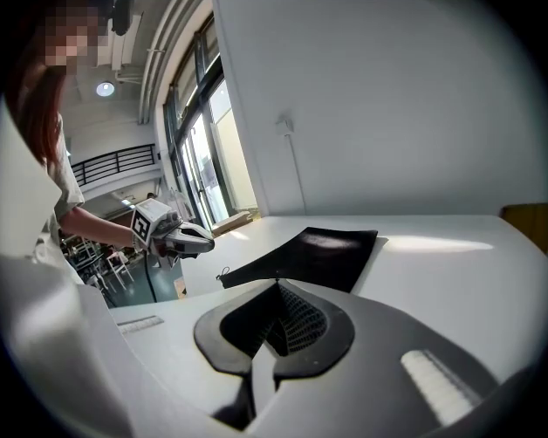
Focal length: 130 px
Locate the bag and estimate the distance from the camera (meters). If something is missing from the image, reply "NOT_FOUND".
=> (314, 256), 0.318 meters
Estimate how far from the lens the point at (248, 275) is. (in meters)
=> 0.314
